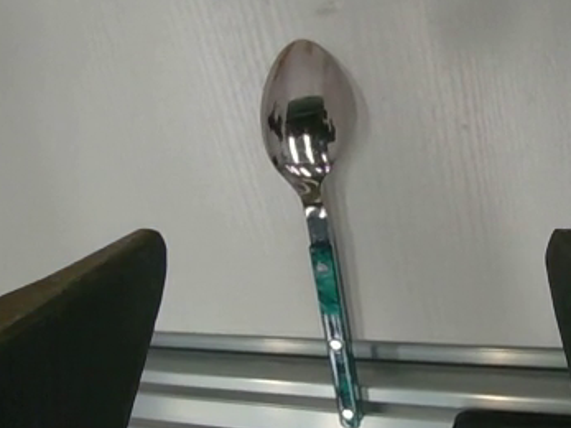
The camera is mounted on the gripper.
Is pixel column 476, row 275 farther from the camera than pixel column 446, row 15, or is it the other way around? Tell me briefly. -> Farther: pixel column 476, row 275
what's the real distance pixel column 140, row 303 to pixel column 79, row 32
Round it. Tell me briefly. -> Roughly 24 cm in a straight line.
How far is pixel column 315, row 140 from where the picture was taken? Round it. Answer in a sentence. -> The depth is 29 cm.
Let me know the depth of pixel column 140, row 303. Round it. Tell me briefly. -> Somewhere near 14 cm.
Find the distance between pixel column 211, row 374 and the camera. Round it. Tell me briefly. -> Approximately 41 cm.
Length of the straight line joining pixel column 211, row 374 and pixel column 476, row 275? Round it. Answer in a sentence. -> They're about 18 cm apart.
how far is pixel column 446, row 15 from pixel column 61, row 170 in real life
Round it. Answer in a sentence. -> It comes to 24 cm.
